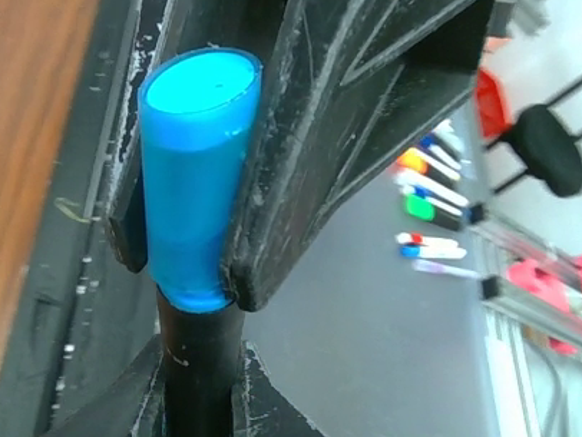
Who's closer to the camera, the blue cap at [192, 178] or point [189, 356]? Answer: The blue cap at [192, 178].
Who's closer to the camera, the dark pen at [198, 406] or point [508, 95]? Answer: The dark pen at [198, 406].
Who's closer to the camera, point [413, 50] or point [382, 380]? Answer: Point [413, 50].
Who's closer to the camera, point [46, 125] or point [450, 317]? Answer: Point [46, 125].
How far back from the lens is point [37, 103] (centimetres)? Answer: 40.6 cm.
